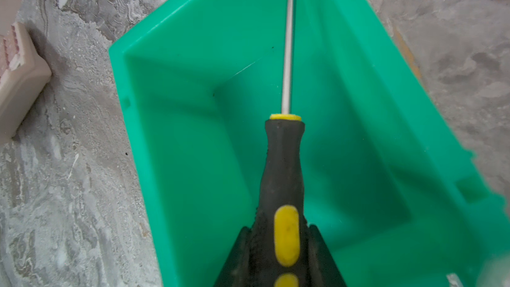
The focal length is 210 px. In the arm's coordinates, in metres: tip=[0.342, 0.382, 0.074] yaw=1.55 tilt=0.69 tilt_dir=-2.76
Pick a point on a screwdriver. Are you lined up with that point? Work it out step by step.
Screwdriver: at (280, 271)
Where the gripper would land, going straight down: (283, 238)
Error right in the image ≈ 0.008 m
Error up in the image ≈ 0.000 m
Image right, in the arm's axes = (cos(yaw), sin(yaw)) = (cos(1.55), sin(1.55)) = (0.021, 1.000)
Image up, in the arm's axes = (-sin(yaw), cos(yaw)) = (-1.000, 0.021)
Move = error right * image right + error up * image up = 0.008 * (0.021, 1.000) + 0.000 * (-1.000, 0.021) = (0.000, 0.008) m
New position = tip + move = (0.342, 0.382) + (0.000, 0.008) = (0.342, 0.390) m
Length of the move = sqrt(0.000^2 + 0.008^2) = 0.008 m
Lined up (within 0.02 m)? 0.008 < 0.02, so yes
